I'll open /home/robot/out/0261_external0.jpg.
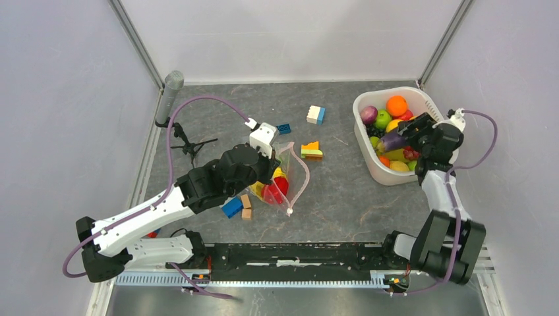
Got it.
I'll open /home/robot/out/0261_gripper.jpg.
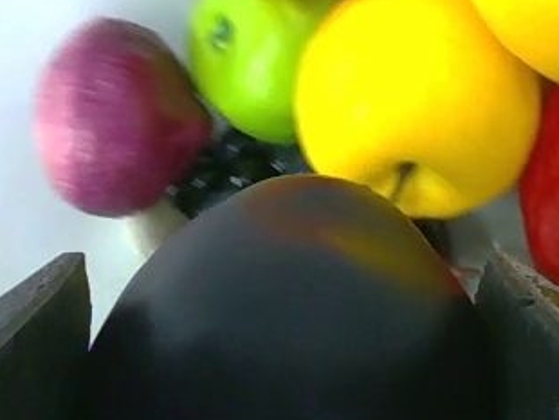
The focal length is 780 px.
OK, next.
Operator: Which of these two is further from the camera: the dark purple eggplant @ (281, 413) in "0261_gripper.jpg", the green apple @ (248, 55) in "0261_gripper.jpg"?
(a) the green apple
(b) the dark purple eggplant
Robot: (a)
